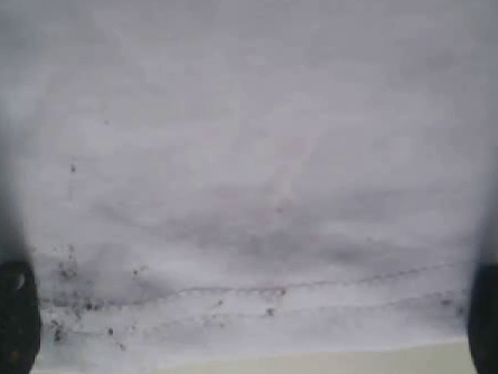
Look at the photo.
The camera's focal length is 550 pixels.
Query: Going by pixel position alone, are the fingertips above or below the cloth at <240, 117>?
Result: below
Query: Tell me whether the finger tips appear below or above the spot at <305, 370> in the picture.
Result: above
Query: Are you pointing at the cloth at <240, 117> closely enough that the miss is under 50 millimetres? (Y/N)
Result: Y
